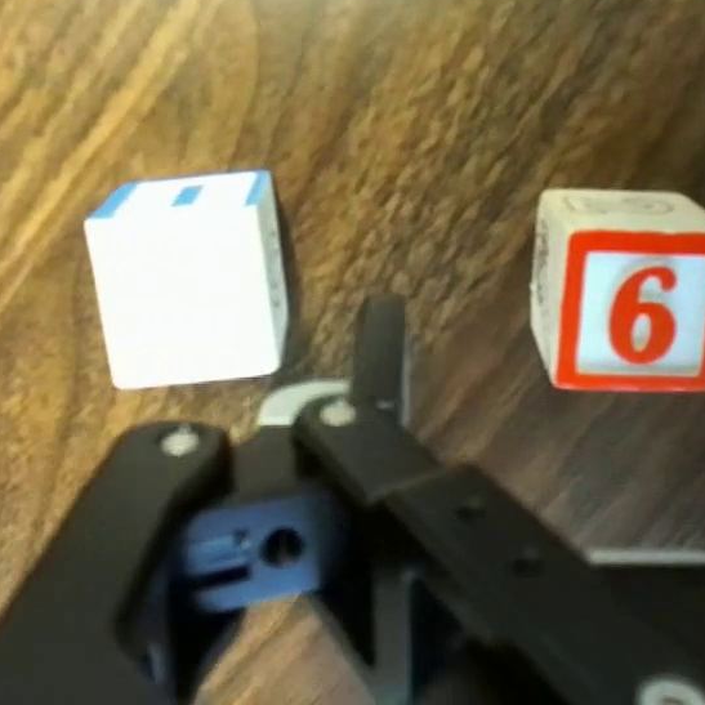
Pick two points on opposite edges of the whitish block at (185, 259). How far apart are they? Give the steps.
Physical size ≈ 4.0 cm
Edge pixels: (177, 176), (198, 383)
Apparent size = √((198 − 177)² + (383 − 176)²) = 208 px
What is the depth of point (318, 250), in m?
0.19
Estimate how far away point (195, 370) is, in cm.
16.4
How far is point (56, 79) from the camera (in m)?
0.18
